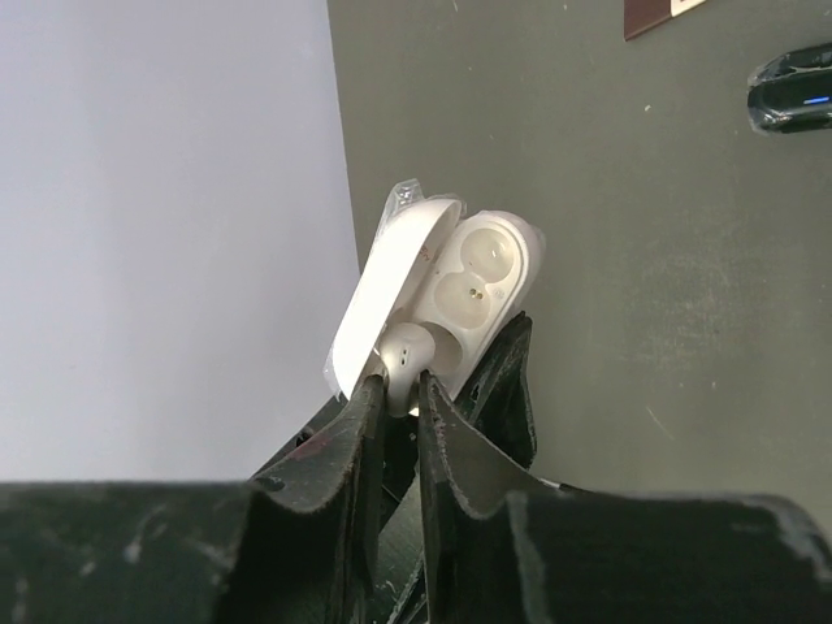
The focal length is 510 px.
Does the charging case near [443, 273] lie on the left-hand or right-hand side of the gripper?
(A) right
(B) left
A
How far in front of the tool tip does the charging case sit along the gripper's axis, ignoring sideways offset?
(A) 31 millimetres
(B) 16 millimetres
B
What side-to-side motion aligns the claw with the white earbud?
Right by 1 millimetre
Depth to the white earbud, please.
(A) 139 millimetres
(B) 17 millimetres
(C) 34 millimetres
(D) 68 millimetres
A
